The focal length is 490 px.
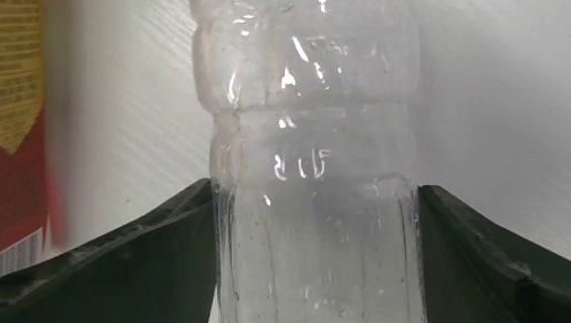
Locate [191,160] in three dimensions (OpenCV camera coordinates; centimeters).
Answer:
(-3.7, 0.0, 20.0)

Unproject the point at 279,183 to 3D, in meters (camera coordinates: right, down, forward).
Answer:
(-0.001, 0.006, 0.144)

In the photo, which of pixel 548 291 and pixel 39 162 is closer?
pixel 548 291

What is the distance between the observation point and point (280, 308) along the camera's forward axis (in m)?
0.144

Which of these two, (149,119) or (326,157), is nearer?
(326,157)

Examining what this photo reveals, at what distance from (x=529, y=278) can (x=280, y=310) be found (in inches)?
3.29

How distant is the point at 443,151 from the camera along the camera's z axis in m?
0.174

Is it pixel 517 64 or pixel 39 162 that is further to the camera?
pixel 39 162

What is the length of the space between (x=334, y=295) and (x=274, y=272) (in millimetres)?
19

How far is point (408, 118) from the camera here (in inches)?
6.73

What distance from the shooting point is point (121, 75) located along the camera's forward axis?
0.644ft

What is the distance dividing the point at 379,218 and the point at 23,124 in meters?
0.129

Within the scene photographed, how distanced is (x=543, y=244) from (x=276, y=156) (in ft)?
0.353

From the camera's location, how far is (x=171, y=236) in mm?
104

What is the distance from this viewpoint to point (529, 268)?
0.259ft

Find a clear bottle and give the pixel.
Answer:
(309, 122)

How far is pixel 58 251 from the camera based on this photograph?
229mm

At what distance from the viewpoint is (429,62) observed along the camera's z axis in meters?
0.166
